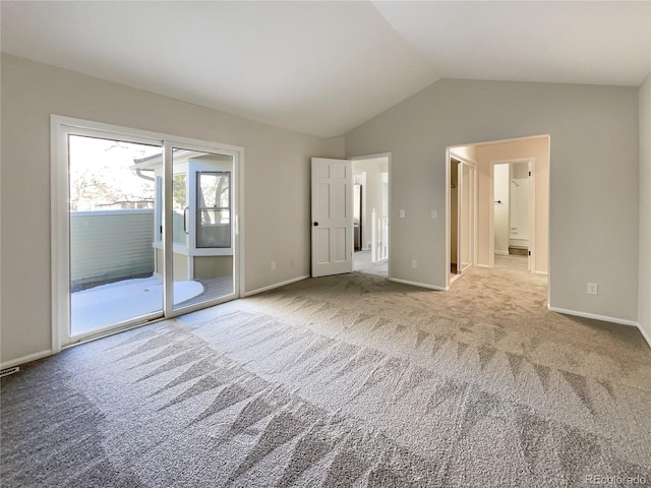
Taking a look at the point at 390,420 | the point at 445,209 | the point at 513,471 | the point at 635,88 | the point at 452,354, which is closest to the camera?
the point at 513,471

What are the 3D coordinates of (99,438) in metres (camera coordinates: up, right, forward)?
(-1.05, -1.22, 1.66)

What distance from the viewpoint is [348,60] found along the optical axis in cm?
347

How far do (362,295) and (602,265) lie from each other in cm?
270

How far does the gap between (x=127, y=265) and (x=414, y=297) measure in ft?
11.6

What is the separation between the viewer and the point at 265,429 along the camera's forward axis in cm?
171

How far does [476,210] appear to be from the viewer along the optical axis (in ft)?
20.7

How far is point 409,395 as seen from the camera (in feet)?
6.59

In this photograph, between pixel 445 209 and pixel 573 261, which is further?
pixel 445 209

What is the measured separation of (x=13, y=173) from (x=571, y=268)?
541cm

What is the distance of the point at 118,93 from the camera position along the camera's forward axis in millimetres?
2934

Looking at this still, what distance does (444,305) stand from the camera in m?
3.87

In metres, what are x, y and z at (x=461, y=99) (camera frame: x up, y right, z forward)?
(1.99, 1.86, 4.23)

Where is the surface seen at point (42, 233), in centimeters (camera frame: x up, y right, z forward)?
(9, -235, 257)

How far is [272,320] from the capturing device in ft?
11.0

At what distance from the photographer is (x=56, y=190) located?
2627 millimetres

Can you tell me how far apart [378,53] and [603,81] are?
7.48 feet

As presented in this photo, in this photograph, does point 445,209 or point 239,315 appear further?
point 445,209

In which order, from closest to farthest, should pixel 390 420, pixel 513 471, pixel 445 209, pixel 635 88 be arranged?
pixel 513 471 < pixel 390 420 < pixel 635 88 < pixel 445 209

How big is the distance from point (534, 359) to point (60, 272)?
4.05 m

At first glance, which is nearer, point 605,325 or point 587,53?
point 587,53

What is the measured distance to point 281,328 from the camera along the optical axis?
10.3 feet

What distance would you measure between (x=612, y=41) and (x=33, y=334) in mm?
5153
